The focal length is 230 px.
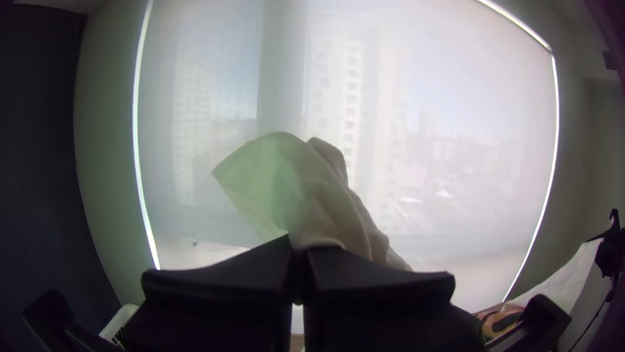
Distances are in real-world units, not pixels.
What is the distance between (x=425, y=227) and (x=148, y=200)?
1054mm

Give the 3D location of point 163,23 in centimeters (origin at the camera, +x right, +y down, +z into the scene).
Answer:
(-49.8, -58.2, 57.2)

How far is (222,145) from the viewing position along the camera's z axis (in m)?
0.676

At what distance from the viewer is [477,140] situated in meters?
0.602

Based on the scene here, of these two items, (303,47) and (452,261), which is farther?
(452,261)

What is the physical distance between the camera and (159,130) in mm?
679

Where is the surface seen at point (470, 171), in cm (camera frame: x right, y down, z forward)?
(62.4, -3.0, 63.0)

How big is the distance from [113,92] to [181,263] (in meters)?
0.745

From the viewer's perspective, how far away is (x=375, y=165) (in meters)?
0.659

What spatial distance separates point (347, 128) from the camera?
641mm

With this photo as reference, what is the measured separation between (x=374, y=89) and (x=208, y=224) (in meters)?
0.709

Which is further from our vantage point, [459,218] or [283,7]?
[459,218]

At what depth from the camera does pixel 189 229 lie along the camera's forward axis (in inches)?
29.81

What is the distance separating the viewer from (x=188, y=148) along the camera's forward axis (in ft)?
2.253

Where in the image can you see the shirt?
(325,203)

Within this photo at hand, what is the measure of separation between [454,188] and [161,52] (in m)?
1.157

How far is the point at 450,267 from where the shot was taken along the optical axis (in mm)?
729
